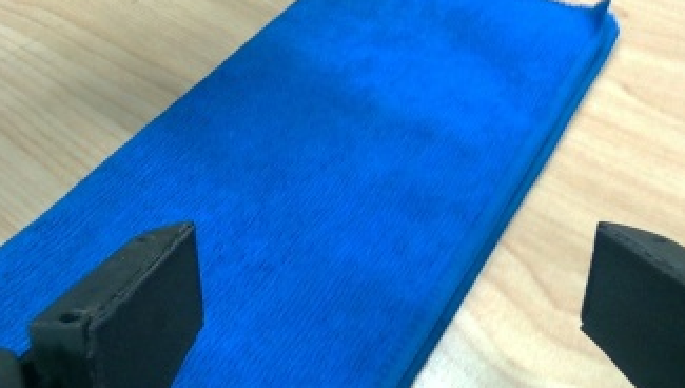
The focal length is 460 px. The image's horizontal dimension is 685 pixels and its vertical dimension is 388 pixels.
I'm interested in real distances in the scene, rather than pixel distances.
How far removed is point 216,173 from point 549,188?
0.13 meters

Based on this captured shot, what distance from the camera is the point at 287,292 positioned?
15.4cm

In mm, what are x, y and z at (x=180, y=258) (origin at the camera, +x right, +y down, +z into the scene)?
(-31, 12, 87)

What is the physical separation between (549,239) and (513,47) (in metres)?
0.10

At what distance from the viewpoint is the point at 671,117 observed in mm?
183

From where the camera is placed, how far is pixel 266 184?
0.601ft

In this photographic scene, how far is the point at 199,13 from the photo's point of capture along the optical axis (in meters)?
0.27

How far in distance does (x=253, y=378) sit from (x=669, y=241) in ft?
0.37

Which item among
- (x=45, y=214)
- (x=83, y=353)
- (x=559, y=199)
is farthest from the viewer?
(x=45, y=214)

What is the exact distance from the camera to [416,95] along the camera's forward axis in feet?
0.67

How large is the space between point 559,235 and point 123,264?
139 mm

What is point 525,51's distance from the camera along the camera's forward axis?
21.1cm

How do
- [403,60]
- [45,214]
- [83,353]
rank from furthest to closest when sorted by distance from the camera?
[403,60] > [45,214] > [83,353]

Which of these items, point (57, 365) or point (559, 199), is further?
point (559, 199)

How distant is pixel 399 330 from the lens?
0.14 meters

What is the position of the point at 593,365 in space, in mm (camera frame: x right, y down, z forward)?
(74, 51, 131)

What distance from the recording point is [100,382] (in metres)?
0.06

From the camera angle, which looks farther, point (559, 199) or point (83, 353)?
point (559, 199)

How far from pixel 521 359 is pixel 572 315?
2.3cm

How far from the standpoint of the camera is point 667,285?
7.2 centimetres

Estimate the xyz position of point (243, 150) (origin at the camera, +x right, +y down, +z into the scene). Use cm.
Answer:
(-4.2, -1.8, 19.6)

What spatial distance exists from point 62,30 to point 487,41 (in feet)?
0.80

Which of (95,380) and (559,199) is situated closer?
(95,380)
